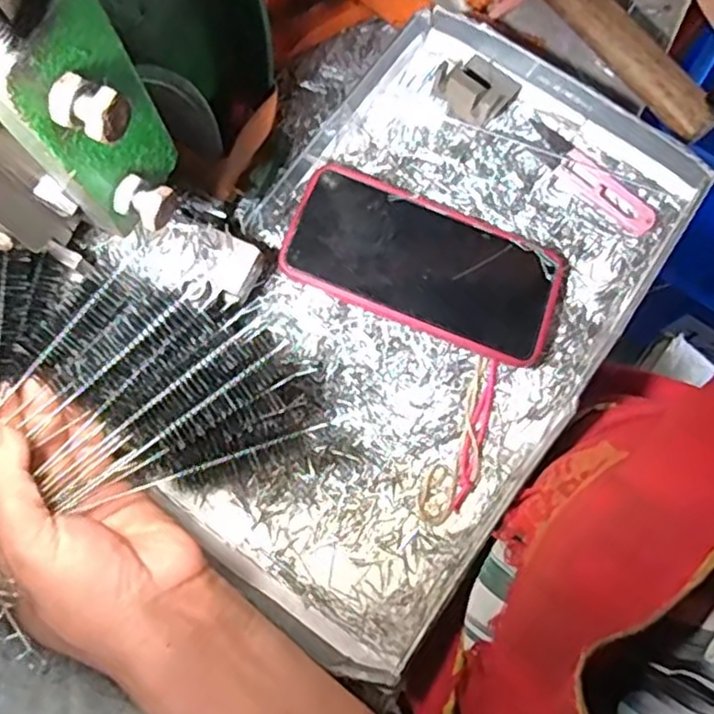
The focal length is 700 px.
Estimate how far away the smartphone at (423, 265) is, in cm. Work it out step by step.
Edge pixels: (295, 211), (554, 316)
Real size parallel to the image plane ~ 16.5 cm
Size in pixels = sqrt((554 - 295)**2 + (316 - 211)**2) = 279 px
Distance from the camera = focal length * real size / size in pixels = 700 * 16.5 / 279 = 41.4 cm
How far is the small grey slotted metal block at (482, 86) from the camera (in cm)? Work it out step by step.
Edge pixels: (440, 68), (504, 112)
Real size parallel to the image plane ~ 5.0 cm
Size in pixels = sqrt((504 - 440)**2 + (112 - 68)**2) = 78 px
Distance from the camera = focal length * real size / size in pixels = 700 * 5.0 / 78 = 44.9 cm
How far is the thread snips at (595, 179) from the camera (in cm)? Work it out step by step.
Edge pixels: (534, 127), (657, 219)
Real size parallel to the image plane ~ 9.8 cm
Size in pixels = sqrt((657 - 534)**2 + (219 - 127)**2) = 154 px
Distance from the camera = focal length * real size / size in pixels = 700 * 9.8 / 154 = 44.5 cm
